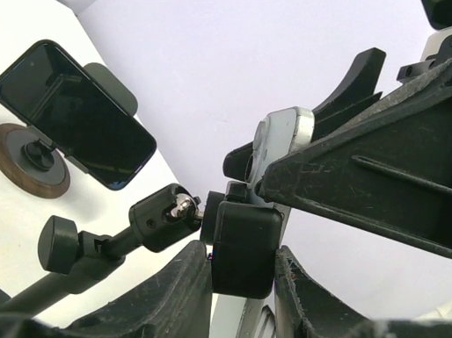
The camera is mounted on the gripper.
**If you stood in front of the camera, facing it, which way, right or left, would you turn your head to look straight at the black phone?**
Right.

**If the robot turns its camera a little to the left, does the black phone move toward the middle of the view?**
Yes.

